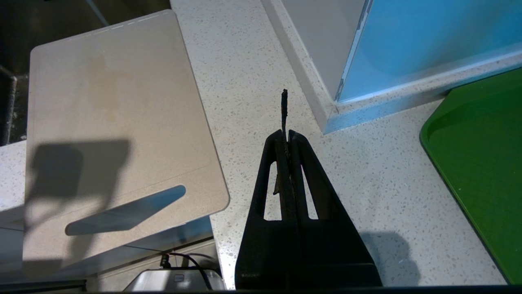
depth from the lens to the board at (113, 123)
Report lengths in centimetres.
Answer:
39
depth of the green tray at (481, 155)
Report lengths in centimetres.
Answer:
34
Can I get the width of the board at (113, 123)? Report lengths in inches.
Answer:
10
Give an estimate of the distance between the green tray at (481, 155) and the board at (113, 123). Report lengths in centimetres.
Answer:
52
